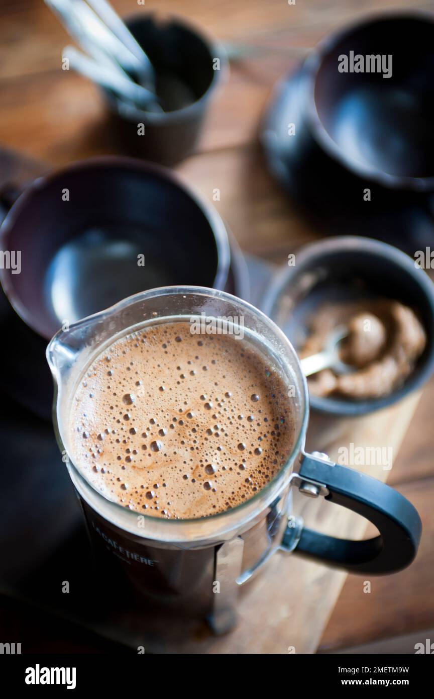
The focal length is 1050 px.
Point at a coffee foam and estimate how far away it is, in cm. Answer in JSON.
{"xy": [181, 423], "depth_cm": 43.5}
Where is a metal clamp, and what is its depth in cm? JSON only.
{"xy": [309, 486], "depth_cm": 41.6}
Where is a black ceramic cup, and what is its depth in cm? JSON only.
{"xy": [174, 87], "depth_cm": 65.2}
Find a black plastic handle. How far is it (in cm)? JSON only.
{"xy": [369, 507], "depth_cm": 40.7}
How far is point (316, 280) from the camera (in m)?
0.595
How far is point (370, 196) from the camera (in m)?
0.600
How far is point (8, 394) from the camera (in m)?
0.546
